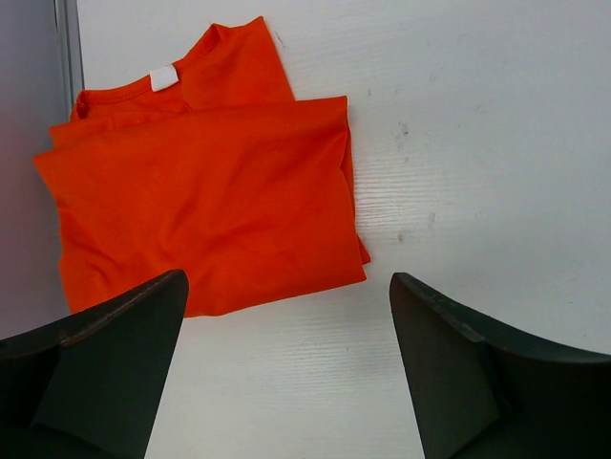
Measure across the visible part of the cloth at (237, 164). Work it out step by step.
Physical size: about 24.7 cm
Edges: (59, 207), (349, 138)
Size in pixels = sqrt((349 - 59)^2 + (207 - 138)^2) = 298 px
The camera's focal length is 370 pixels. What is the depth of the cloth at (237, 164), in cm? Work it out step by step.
Depth = focal length * physical size / size in pixels = 370 * 24.7 / 298 = 30.7 cm
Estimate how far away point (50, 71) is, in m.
0.36
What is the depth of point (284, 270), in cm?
28.8
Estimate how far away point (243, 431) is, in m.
0.33
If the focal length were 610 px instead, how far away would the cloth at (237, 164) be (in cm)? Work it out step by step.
Depth = focal length * physical size / size in pixels = 610 * 24.7 / 298 = 50.6 cm
